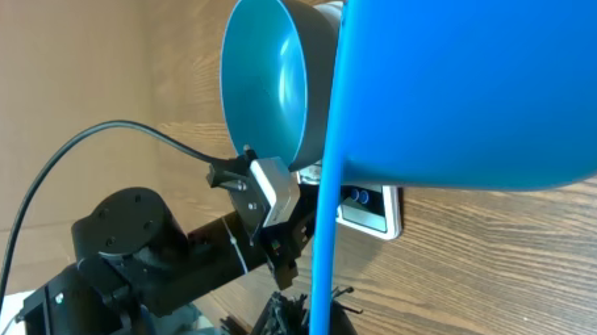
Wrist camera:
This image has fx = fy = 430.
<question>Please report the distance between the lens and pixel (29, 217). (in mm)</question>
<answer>1025 mm</answer>
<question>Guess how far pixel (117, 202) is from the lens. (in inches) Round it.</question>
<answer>12 in</answer>
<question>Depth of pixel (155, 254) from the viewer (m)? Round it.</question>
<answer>0.31 m</answer>
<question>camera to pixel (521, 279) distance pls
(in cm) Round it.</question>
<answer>29 cm</answer>
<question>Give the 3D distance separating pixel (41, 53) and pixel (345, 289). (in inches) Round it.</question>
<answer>36 in</answer>
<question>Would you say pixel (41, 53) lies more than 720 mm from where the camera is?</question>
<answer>Yes</answer>
